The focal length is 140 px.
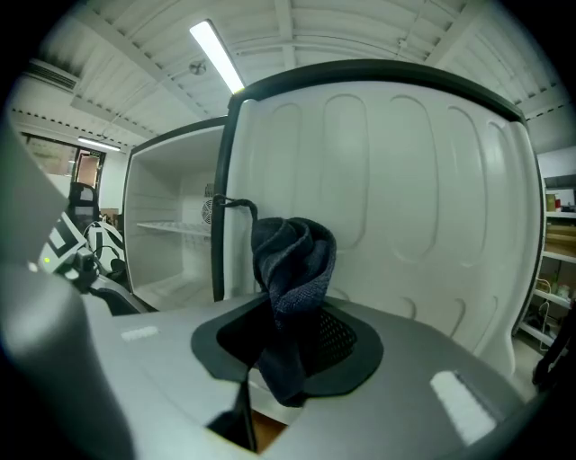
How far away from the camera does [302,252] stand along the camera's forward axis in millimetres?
90

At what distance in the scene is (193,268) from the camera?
0.447m

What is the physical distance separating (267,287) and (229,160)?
13.5cm

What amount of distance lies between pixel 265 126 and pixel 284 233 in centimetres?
11.2

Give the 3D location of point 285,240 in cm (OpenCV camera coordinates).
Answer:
(-0.3, 0.9, 9.5)

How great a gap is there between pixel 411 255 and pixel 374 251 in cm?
3.3

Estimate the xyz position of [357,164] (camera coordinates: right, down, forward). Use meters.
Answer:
(0.056, -0.051, 0.099)

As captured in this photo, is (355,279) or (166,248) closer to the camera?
(355,279)

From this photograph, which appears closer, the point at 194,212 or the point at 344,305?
the point at 344,305

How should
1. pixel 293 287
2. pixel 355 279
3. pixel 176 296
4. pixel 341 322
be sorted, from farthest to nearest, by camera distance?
pixel 176 296 → pixel 355 279 → pixel 293 287 → pixel 341 322

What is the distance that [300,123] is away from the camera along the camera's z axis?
0.111m

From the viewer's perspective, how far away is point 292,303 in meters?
0.075

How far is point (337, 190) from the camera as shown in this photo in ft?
0.346

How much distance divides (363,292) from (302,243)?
0.234 feet

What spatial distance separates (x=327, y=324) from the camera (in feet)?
0.233

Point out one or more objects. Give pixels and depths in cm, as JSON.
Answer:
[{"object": "cloth", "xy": [291, 269], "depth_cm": 8.8}]

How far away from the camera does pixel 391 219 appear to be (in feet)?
0.304

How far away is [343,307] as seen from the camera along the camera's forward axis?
7.4 centimetres
